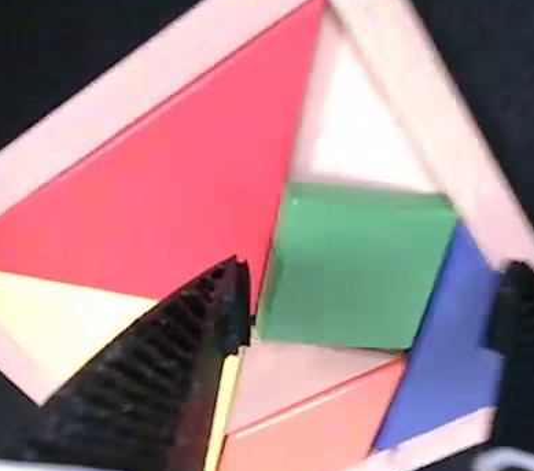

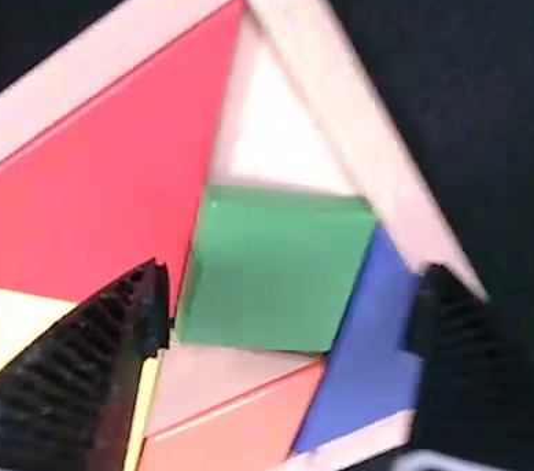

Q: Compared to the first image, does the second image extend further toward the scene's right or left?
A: Right
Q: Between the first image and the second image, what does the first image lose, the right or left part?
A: Right
